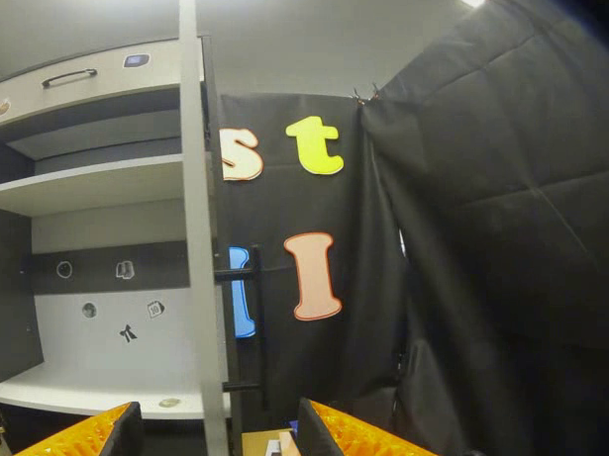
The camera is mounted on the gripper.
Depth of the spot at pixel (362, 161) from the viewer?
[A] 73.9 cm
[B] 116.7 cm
[B]
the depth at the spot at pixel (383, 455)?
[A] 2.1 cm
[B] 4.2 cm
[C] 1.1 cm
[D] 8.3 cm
[D]
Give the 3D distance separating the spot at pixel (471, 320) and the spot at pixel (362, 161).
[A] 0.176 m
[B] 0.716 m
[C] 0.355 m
[B]
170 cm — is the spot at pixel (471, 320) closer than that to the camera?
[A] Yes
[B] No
[A]
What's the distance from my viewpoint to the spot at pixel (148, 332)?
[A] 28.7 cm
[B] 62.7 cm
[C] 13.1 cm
[B]
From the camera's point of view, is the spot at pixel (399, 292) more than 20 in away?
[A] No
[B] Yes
[B]
